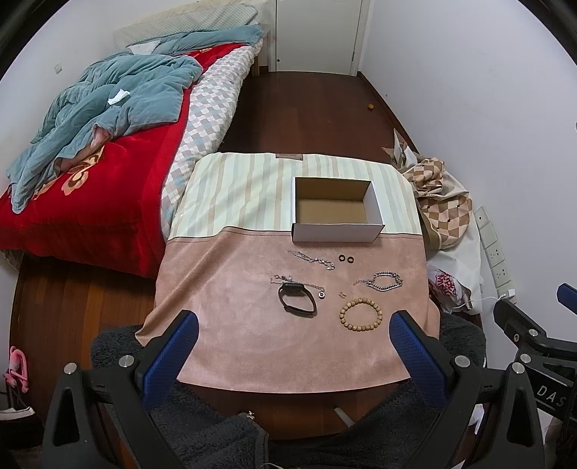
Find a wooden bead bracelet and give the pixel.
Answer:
(361, 314)

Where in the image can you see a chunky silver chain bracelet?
(384, 281)

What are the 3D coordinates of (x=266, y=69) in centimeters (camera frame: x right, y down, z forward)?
(-23.5, -170.6, 196.3)

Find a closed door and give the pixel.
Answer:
[317, 24]

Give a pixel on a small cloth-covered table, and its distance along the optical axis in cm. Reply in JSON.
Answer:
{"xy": [223, 327], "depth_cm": 38.4}

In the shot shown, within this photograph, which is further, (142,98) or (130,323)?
(130,323)

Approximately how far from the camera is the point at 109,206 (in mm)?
468

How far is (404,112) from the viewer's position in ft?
4.351

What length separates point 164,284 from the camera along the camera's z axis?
41.8cm

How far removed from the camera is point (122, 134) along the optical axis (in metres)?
0.621

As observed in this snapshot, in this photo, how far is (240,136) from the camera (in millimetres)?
1362

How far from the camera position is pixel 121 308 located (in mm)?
792

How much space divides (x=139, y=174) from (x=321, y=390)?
24.98 inches

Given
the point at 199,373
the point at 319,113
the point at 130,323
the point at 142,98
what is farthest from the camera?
the point at 319,113

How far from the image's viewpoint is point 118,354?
27.8 cm

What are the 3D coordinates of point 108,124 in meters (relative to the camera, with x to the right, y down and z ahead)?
(-0.635, -0.398, 0.570)

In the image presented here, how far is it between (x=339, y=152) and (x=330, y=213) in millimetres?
943

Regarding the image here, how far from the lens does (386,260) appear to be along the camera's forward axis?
0.461m

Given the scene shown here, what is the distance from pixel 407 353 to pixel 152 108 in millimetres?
871

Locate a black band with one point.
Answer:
[297,297]

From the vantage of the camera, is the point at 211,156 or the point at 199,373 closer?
the point at 199,373

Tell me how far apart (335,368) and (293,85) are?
2125 millimetres
